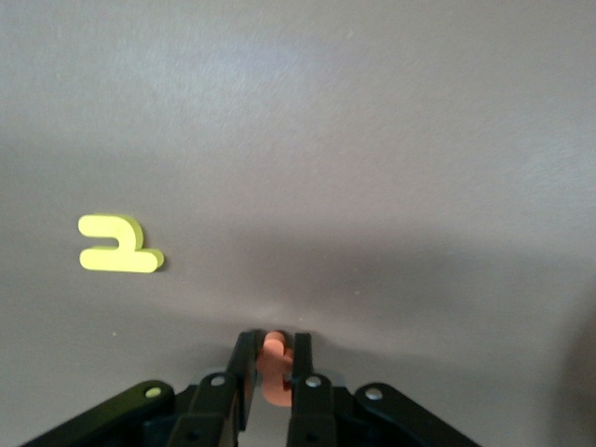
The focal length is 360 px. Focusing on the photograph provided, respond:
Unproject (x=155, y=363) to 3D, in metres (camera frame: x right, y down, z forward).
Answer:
(-0.068, 0.065, 0.167)

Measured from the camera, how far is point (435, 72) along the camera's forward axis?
0.147m

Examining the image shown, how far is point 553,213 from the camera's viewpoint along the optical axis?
0.154 m

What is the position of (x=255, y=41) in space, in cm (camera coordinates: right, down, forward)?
(-1.8, -7.6, 14.7)

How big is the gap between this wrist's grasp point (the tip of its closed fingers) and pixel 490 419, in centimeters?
10.4

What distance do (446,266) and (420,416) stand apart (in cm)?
7.4

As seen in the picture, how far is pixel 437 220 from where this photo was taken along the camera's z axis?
6.11 inches

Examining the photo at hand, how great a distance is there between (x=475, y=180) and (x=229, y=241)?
0.109m

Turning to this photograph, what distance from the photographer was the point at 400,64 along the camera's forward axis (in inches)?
5.80

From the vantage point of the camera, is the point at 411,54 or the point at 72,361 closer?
the point at 411,54

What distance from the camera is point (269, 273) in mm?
160

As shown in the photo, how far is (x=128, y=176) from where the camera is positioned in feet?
0.511

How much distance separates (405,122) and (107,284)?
149 millimetres

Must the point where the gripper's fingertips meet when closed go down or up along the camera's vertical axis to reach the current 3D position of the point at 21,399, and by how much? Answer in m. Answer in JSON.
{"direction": "down", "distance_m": 0.024}

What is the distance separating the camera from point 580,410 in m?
0.165

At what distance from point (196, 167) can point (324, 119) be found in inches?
2.28

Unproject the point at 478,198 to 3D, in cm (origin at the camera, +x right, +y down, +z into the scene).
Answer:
(7.6, -1.1, 15.4)

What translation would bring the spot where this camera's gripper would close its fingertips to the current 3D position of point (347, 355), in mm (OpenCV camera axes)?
(32, 0, 0)

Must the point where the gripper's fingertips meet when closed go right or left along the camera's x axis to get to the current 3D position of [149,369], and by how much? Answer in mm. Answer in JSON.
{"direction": "left", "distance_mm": 60}

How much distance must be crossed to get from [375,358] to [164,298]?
0.328 feet

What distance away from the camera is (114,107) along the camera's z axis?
15.2cm

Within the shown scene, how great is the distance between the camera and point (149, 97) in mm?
151

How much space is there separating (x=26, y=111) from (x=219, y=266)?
106mm
